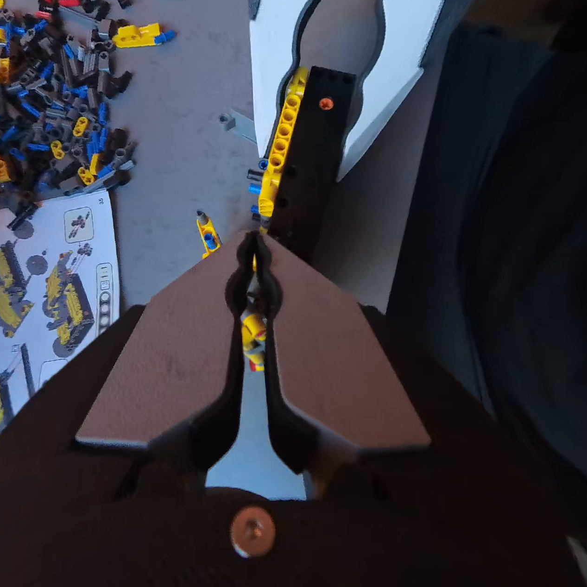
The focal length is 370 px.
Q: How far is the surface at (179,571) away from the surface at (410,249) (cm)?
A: 30.8 cm or so.
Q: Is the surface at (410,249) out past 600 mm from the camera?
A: No.
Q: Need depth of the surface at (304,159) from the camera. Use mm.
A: The camera is 184 mm from the surface at (304,159).
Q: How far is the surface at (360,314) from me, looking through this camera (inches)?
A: Roughly 3.8 in.
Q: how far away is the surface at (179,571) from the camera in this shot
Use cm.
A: It's about 4.7 cm away.
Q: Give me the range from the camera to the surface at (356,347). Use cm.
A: Depth: 8.6 cm.
